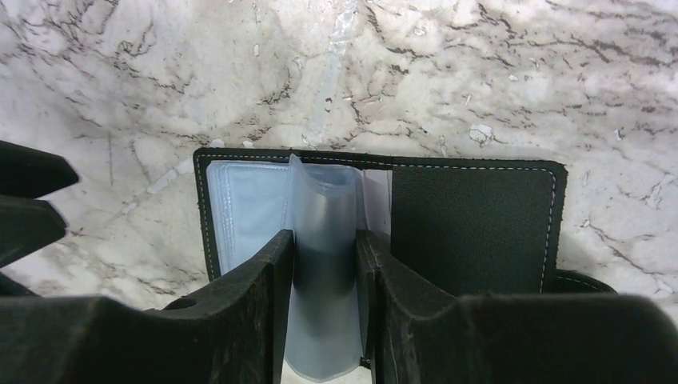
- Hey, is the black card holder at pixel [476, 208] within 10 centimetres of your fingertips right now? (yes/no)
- yes
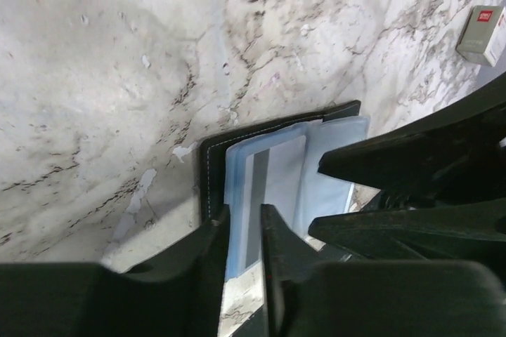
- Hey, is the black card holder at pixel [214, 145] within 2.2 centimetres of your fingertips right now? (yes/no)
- no
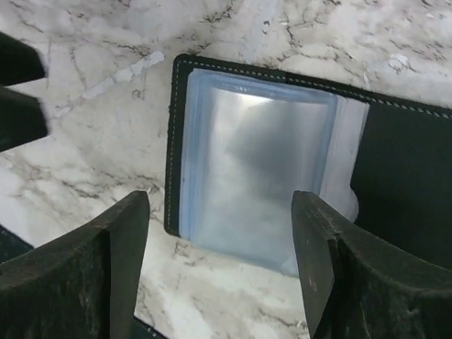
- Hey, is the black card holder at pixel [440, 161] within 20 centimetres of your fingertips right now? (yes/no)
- yes
